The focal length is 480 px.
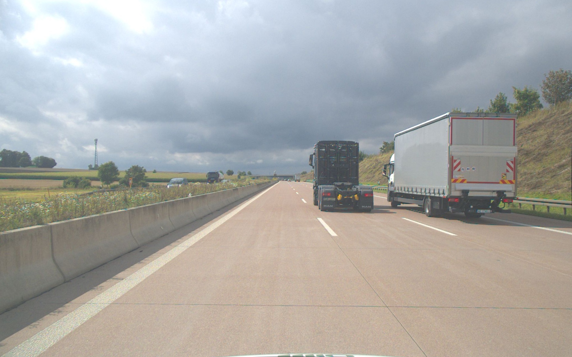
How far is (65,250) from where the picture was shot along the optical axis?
7229 millimetres

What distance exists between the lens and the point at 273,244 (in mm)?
11257

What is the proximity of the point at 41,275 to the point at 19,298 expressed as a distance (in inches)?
26.1

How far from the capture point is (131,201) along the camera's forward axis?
11.2 m

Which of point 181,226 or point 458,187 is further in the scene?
point 458,187

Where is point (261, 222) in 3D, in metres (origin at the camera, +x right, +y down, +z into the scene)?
(-1.00, 1.56, 16.64)

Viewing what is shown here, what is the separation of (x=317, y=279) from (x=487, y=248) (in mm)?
5480

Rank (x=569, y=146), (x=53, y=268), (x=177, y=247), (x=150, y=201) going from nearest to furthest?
(x=53, y=268) → (x=177, y=247) → (x=150, y=201) → (x=569, y=146)

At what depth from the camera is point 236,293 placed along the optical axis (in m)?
6.39

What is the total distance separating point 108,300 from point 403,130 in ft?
67.2

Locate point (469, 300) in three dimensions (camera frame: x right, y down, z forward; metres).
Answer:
(2.31, 1.53, 6.18)

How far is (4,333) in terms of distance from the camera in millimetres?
4679

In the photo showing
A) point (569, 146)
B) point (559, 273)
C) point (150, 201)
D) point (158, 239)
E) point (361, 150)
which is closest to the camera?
point (559, 273)

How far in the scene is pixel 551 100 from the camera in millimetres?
55522

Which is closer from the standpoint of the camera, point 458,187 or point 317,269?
point 317,269

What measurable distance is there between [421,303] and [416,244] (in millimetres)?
5605

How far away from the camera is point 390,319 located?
5286 mm

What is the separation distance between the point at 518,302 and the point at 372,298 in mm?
1867

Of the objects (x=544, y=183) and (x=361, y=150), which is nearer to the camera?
(x=361, y=150)

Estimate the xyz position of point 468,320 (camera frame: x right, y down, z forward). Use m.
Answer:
(1.95, 1.51, 5.26)

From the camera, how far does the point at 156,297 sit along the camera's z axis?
619 cm

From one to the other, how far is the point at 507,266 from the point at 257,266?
14.8ft

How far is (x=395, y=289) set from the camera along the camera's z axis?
6.81 metres
